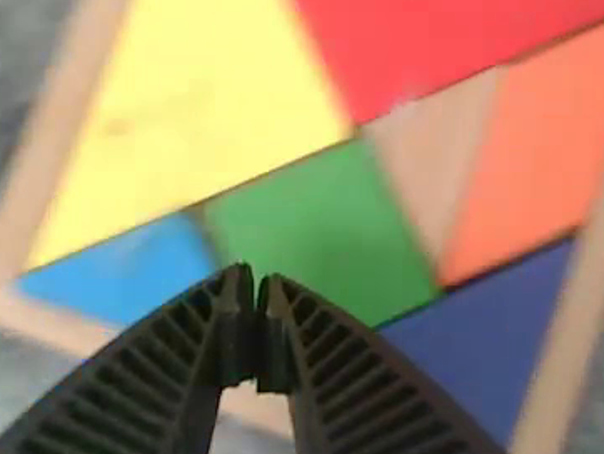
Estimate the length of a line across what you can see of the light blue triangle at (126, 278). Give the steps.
Real span ≈ 3.1 cm
Opposite edges: (62, 306), (206, 244)
Apparent span = sqrt((206 - 62)^2 + (306 - 244)^2) = 157 px
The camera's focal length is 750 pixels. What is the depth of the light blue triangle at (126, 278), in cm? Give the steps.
Depth = focal length * real span / apparent span = 750 * 3.1 / 157 = 14.8 cm
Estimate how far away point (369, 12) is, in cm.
16.0
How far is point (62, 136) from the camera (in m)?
0.154
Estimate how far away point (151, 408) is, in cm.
9.6
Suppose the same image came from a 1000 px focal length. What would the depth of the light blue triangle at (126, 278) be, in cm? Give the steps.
Depth = focal length * real span / apparent span = 1000 * 3.1 / 157 = 19.7 cm
